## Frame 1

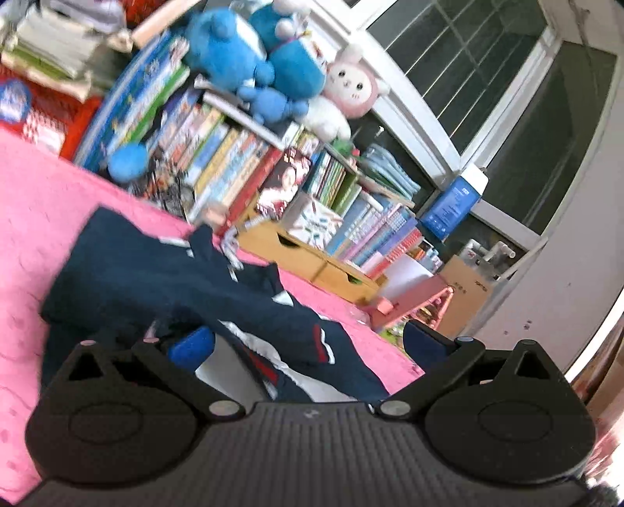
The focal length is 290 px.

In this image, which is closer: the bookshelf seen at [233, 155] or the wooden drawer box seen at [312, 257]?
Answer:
the bookshelf
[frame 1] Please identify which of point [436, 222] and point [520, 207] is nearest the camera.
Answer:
point [436, 222]
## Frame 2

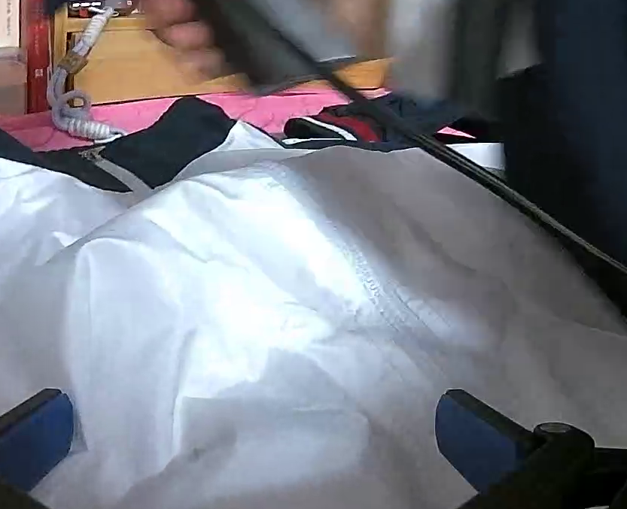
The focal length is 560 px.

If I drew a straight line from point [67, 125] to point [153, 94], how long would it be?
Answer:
about 12.6 centimetres
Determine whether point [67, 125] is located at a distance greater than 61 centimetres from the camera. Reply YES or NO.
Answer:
NO
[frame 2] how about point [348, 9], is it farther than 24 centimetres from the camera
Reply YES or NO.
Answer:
NO
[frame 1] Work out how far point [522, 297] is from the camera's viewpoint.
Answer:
about 69.0 centimetres
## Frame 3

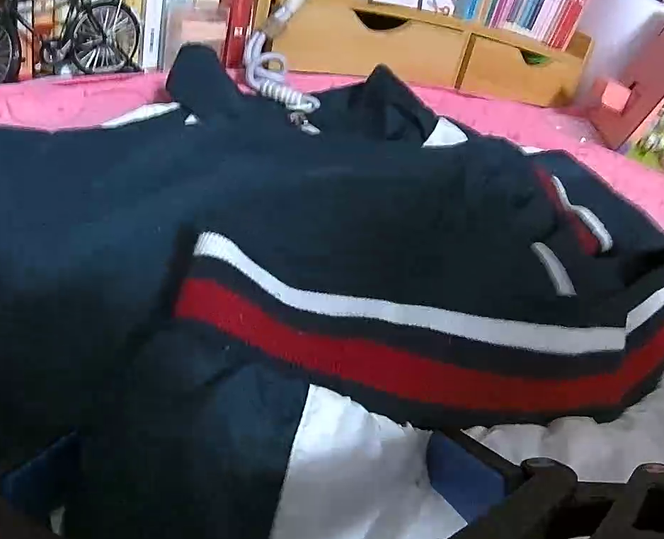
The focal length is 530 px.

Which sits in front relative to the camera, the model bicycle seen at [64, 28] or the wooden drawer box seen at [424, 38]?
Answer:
the model bicycle
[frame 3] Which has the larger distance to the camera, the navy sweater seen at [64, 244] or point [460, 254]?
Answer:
point [460, 254]
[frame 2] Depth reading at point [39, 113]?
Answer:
about 42.5 centimetres
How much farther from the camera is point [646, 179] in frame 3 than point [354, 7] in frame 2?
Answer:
35.3 centimetres
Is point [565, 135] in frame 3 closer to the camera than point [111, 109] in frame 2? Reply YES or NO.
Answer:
NO
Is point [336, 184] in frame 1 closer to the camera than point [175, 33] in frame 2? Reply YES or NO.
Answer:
NO
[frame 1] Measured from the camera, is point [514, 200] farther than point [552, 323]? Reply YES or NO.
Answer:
YES
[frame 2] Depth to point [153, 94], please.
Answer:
about 50.9 centimetres
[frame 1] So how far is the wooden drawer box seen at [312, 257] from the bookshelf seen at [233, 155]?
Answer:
about 30.2 centimetres
